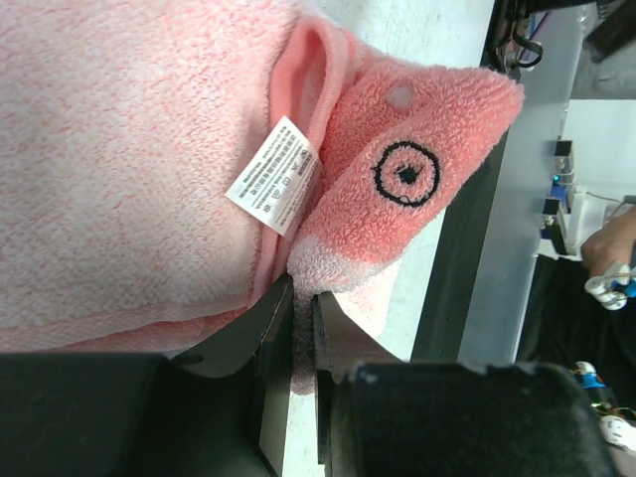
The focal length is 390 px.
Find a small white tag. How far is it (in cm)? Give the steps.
Location: (276, 183)
Edges: (256, 217), (310, 144)
Size in pixels = sqrt((310 - 256)^2 + (217 - 144)^2) = 91 px
Real size: about 3.0 cm
Depth = focal length * real size / size in pixels = 390 * 3.0 / 91 = 12.9 cm
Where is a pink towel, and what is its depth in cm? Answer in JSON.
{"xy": [140, 104], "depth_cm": 10.2}
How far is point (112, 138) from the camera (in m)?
0.098
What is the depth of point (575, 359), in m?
0.917
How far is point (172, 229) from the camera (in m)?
0.115
